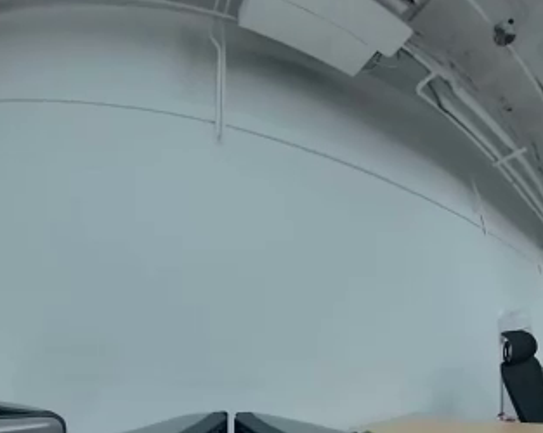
How far is the spot at pixel (408, 144) to the spot at pixel (28, 134)?
[A] 2347 mm [B] 1294 mm
[A]
How far off is the spot at pixel (13, 290) from the spot at pixel (219, 200)?
[A] 440 mm [B] 240 mm [C] 807 mm [D] 1481 mm
[C]
camera to the spot at pixel (13, 290) distance pls
[A] 576 mm [B] 378 mm
[A]
The spot at pixel (101, 430) or the spot at pixel (28, 134), which one's closer?
[A] the spot at pixel (28, 134) [B] the spot at pixel (101, 430)
[B]
What's the camera's distance to the spot at pixel (408, 144)?
[A] 1154 mm [B] 2006 mm
[B]
I'd like the distance from the camera to the spot at pixel (219, 200).
[A] 1033 mm [B] 721 mm
[A]
